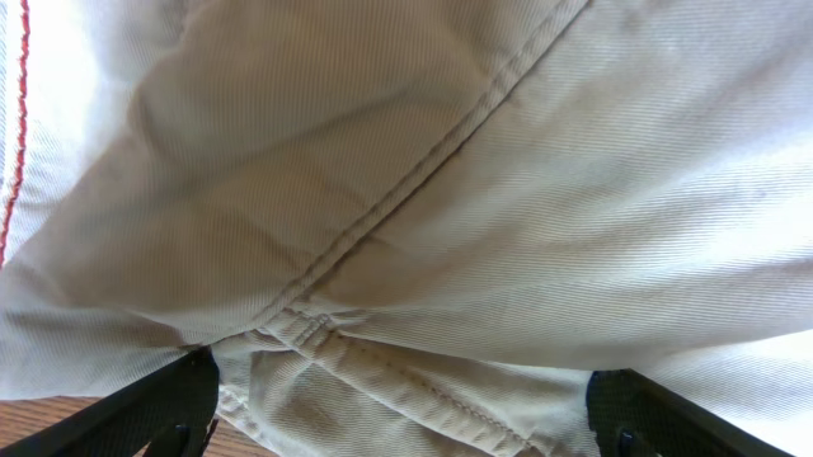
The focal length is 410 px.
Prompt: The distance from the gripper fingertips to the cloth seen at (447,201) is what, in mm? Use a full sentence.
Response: Right now, the cloth seen at (447,201) is 44 mm from the gripper tips.

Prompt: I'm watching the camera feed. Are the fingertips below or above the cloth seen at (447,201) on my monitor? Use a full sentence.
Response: The fingertips appear below the cloth seen at (447,201) in the 2D image.

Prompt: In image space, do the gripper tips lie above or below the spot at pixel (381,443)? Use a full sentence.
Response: The gripper tips appear above the spot at pixel (381,443) in the shot.

